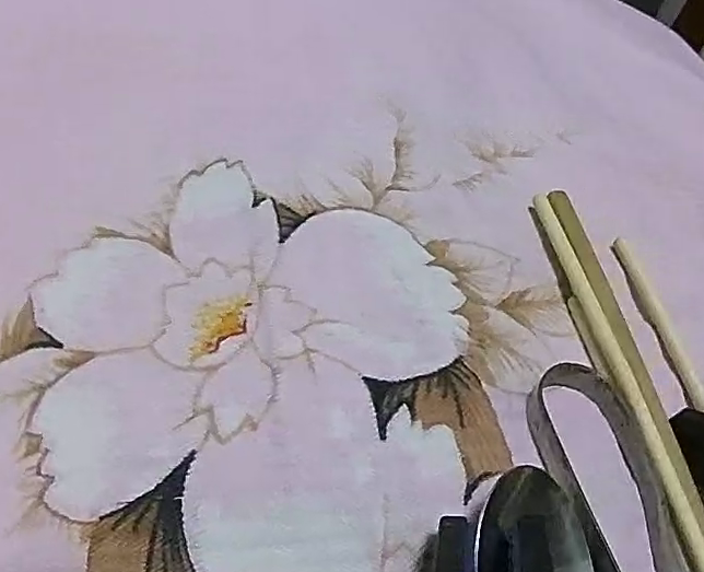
Which is the more distant of the point at x=361, y=156 and the point at x=468, y=436? point at x=361, y=156
camera to the point at x=290, y=60 distance pls
In cm, please. 21.5
Camera-to-point at x=691, y=171 range? In cm, please. 24.0
